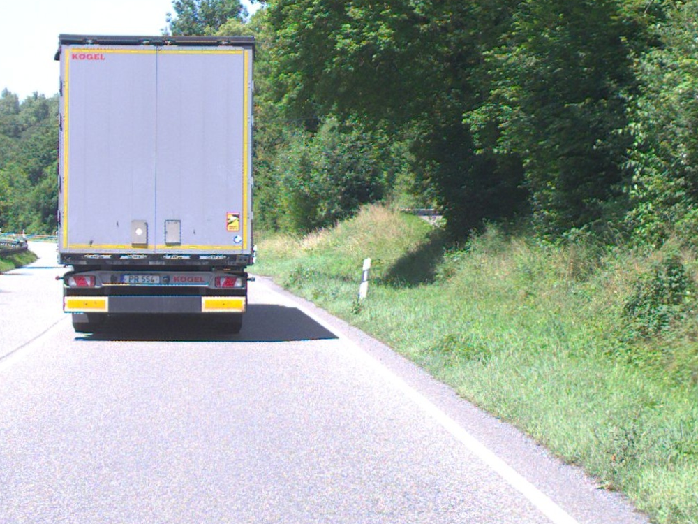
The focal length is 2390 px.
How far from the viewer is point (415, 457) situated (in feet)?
53.4

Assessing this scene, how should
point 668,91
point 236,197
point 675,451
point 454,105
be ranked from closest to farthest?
point 675,451, point 236,197, point 668,91, point 454,105

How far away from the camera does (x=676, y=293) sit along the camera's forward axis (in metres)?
30.1

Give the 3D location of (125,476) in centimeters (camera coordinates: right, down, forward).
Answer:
(-138, 132, 1476)

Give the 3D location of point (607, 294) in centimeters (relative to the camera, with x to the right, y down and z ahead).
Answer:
(372, 46, 3459)

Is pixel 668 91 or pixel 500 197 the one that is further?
pixel 500 197

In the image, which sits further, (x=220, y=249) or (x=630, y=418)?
(x=220, y=249)

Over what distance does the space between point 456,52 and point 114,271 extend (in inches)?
1107

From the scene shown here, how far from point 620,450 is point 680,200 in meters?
21.8

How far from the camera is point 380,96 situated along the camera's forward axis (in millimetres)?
59511

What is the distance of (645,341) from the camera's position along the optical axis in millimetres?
29816

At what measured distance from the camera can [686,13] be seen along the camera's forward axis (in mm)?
36476

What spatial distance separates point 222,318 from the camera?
31521 millimetres

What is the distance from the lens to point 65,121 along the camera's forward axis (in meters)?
30.0

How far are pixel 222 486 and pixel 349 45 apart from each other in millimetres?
43652

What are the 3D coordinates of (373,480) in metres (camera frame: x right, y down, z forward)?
(0.15, 1.34, 14.87)

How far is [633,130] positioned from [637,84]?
4325 mm

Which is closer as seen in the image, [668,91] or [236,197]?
[236,197]

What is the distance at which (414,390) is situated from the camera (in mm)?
22915

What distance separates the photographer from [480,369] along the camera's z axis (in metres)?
24.2

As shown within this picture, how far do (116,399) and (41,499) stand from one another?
7630mm

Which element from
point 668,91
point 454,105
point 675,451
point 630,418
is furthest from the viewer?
point 454,105

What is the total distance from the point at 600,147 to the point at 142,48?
13.5 m
